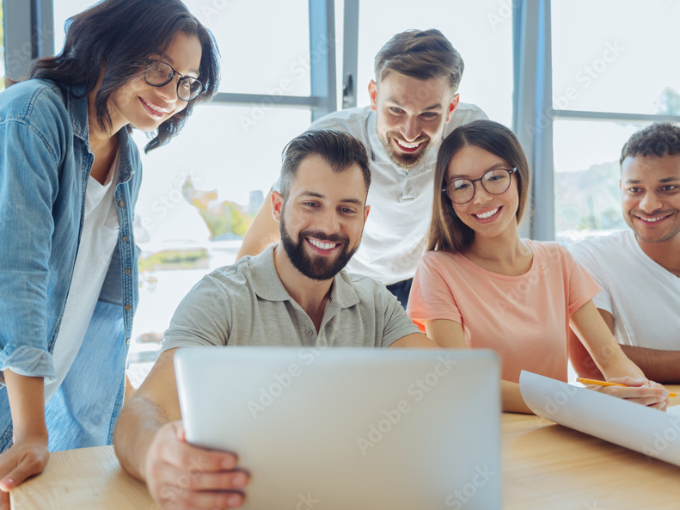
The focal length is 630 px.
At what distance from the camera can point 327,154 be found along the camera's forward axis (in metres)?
1.46

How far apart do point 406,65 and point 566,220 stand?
2501mm

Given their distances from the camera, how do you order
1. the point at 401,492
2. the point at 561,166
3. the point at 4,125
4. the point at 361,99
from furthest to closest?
the point at 561,166 → the point at 361,99 → the point at 4,125 → the point at 401,492

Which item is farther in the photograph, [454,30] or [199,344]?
[454,30]

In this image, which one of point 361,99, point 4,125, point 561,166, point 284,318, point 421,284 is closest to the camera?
point 4,125

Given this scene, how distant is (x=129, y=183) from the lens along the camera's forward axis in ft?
5.12

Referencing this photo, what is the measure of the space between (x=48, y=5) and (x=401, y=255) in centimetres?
173

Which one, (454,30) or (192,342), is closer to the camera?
(192,342)

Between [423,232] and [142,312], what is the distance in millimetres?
1536

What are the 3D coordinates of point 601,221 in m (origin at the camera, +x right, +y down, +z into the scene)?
(1.73, -0.22, 4.21)

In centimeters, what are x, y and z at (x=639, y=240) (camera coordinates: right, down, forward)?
(95, -5, 202)

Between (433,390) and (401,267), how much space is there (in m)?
1.60

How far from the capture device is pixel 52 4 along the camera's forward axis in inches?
101

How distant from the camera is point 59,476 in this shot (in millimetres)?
982

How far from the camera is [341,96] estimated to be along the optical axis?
3.22 metres

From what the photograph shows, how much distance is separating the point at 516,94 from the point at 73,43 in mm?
2988

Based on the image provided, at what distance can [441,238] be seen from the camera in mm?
1794

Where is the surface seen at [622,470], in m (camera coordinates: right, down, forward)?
(0.43, 0.33, 0.97)

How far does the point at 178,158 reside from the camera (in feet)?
9.84

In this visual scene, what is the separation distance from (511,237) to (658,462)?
863 millimetres

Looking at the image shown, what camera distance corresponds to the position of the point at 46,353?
1.07 meters

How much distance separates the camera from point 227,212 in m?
3.14

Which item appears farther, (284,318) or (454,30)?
(454,30)
